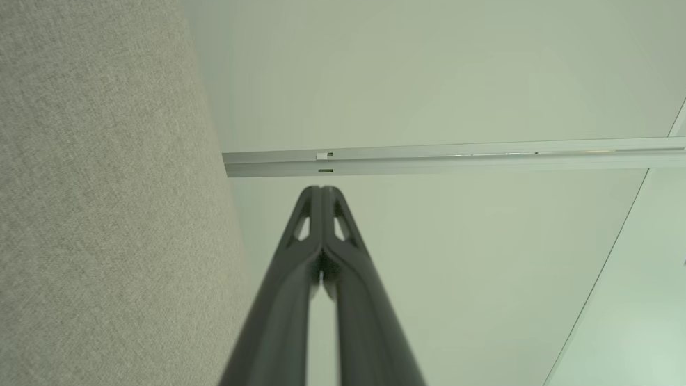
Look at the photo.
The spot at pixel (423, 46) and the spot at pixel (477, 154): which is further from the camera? spot at pixel (477, 154)
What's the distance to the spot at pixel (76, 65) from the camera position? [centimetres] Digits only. 16.8
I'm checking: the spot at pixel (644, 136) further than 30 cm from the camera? Yes.
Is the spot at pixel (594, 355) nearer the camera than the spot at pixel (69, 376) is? No.
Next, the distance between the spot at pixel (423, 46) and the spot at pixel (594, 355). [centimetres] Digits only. 115.1
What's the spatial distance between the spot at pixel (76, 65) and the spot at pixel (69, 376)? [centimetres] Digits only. 17.1
